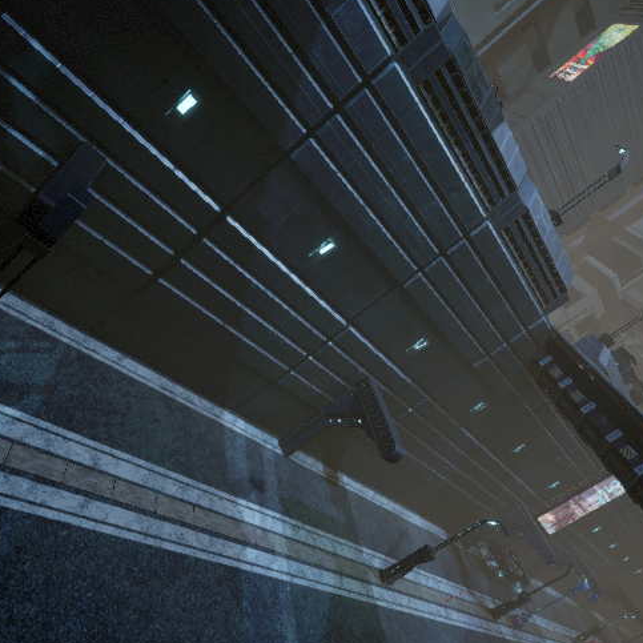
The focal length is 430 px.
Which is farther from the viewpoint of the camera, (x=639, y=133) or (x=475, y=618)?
(x=639, y=133)

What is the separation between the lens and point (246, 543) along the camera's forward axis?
13.5 meters

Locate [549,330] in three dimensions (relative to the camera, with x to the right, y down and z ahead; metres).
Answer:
(9.83, 0.39, 17.89)

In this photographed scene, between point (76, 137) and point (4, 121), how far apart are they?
1.43m

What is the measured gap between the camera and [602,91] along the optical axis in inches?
918

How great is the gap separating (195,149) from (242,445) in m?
10.6

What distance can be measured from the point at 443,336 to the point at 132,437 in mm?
11628

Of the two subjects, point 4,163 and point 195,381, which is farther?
point 195,381

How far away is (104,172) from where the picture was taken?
10.8 meters

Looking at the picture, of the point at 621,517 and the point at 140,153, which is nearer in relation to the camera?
the point at 140,153

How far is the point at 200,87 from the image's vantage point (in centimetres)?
1024

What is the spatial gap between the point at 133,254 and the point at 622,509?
3862 centimetres

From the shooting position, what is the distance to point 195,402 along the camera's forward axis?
15742 millimetres

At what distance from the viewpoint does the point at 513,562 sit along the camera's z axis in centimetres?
3002

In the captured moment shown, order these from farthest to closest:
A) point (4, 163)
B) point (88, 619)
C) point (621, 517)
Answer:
point (621, 517)
point (4, 163)
point (88, 619)

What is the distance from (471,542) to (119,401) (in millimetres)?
25397

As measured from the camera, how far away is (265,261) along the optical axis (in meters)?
13.2

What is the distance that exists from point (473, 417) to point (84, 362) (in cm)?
1697

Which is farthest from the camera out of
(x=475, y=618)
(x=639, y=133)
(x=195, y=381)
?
(x=639, y=133)

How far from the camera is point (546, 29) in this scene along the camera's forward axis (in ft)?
77.3

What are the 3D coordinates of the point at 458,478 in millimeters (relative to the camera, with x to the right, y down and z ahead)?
(7777, 8831, 23906)

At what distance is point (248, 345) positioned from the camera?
49.4 ft

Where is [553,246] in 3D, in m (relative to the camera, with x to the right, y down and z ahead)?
(9.04, -2.91, 16.07)
